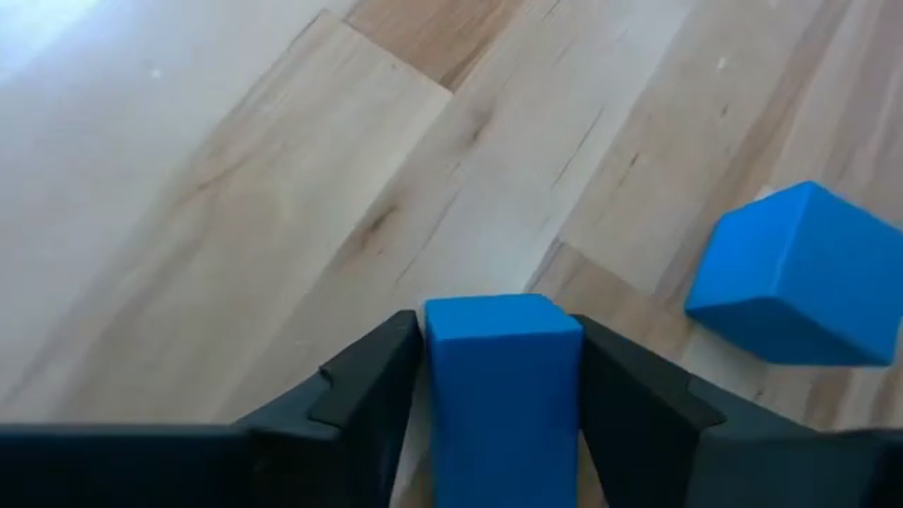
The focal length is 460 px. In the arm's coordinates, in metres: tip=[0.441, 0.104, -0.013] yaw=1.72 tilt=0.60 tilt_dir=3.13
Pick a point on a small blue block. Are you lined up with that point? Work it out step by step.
Small blue block: pixel (502, 374)
Spot straight below the gripper: (496, 337)
Error right in the image ≈ -0.003 m
Error up in the image ≈ -0.009 m
Image right, in the arm's axes = (cos(yaw), sin(yaw)) = (cos(1.72), sin(1.72)) = (-0.149, 0.989)
Image up, in the arm's axes = (-sin(yaw), cos(yaw)) = (-0.989, -0.149)
Move = error right × image right + error up × image up = -0.003 × (-0.149, 0.989) + (-0.009) × (-0.989, -0.149) = (0.009, -0.002) m
Target = tip + move = (0.441, 0.104) + (0.009, -0.002) = (0.450, 0.102) m
Distance to move = √(0.009² + (-0.002)²) = 0.009 m
Lined up (within 0.02 m)? 0.009 < 0.02, so yes
